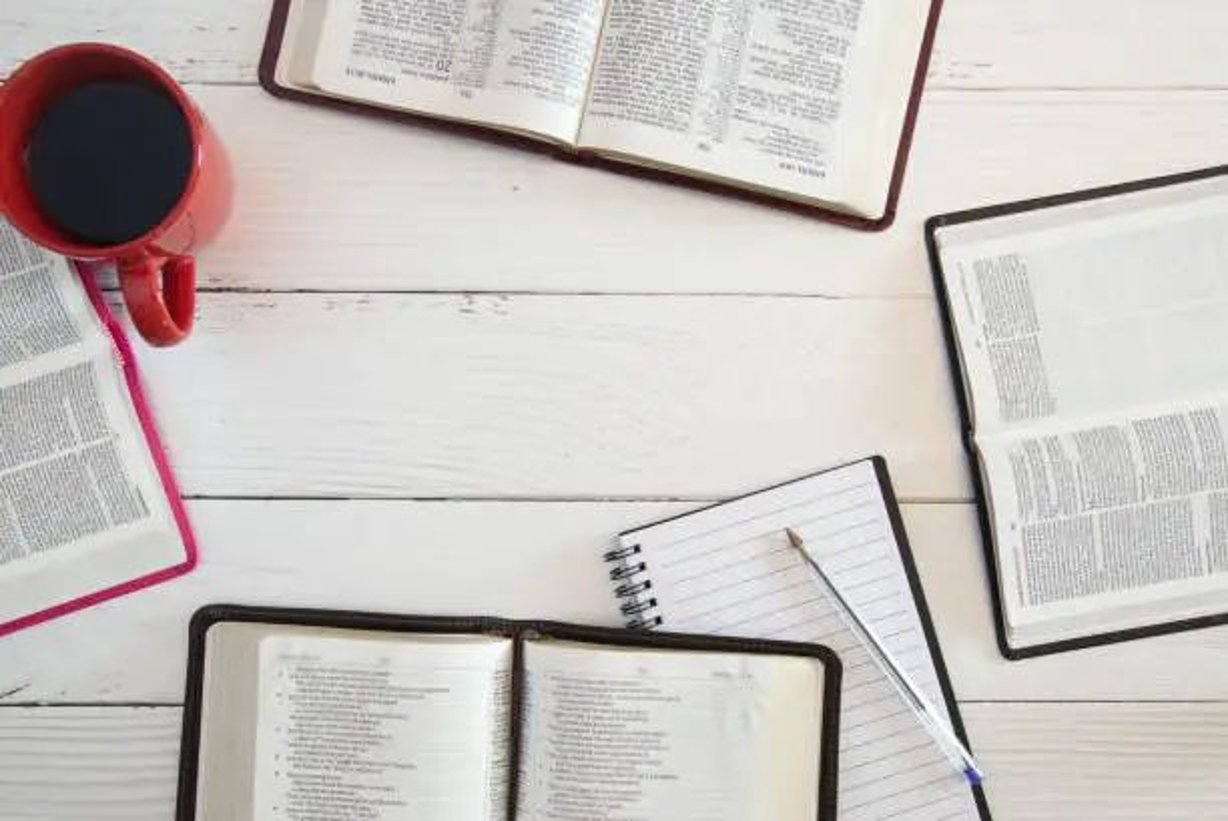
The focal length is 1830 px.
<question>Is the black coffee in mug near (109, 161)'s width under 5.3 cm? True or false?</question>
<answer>false</answer>
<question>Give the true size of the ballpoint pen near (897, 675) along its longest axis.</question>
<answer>14 cm</answer>
